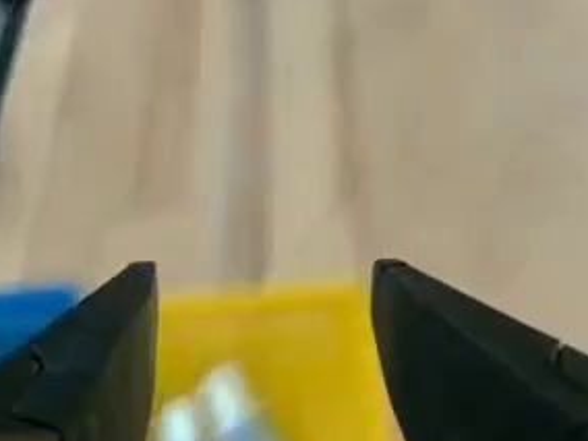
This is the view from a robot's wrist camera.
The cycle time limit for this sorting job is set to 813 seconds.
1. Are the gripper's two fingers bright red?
No, they are black.
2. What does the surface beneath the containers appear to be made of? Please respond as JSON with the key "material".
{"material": "wood"}
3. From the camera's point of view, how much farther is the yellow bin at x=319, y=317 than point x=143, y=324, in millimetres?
181 mm
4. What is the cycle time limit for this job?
The cycle time limit is 813 seconds.
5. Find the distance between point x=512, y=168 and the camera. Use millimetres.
332 mm
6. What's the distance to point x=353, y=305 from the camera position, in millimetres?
260 mm
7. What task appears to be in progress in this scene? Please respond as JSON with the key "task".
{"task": "picking items from or placing items into a container"}
